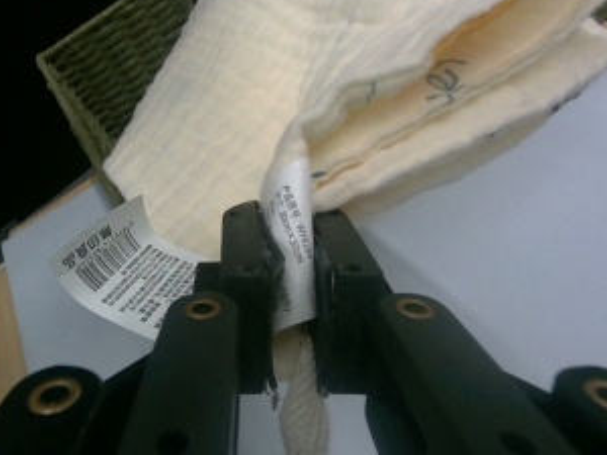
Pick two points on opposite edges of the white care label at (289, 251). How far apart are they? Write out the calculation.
True size ≈ 3.2 cm
Opposite edges: (285, 169), (293, 324)
Size in pixels = √((293 - 285)² + (324 - 169)²) = 155 px
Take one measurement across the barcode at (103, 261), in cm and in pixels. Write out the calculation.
True size ≈ 2.0 cm
Opposite edges: (85, 280), (131, 234)
Size in pixels = √((131 - 85)² + (280 - 234)²) = 65 px
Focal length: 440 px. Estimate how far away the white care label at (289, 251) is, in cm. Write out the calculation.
Distance from the camera = focal length · true size / size in pixels = 440 · 3.2 / 155 = 9.1 cm
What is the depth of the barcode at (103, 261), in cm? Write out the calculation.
Distance from the camera = focal length · true size / size in pixels = 440 · 2.0 / 65 = 13.5 cm
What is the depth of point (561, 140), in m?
0.294
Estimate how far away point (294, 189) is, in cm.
9.3
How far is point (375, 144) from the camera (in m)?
0.099
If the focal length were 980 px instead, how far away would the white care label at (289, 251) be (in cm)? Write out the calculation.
Distance from the camera = focal length · true size / size in pixels = 980 · 3.2 / 155 = 20.2 cm
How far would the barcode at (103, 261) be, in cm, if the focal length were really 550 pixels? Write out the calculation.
Distance from the camera = focal length · true size / size in pixels = 550 · 2.0 / 65 = 16.9 cm
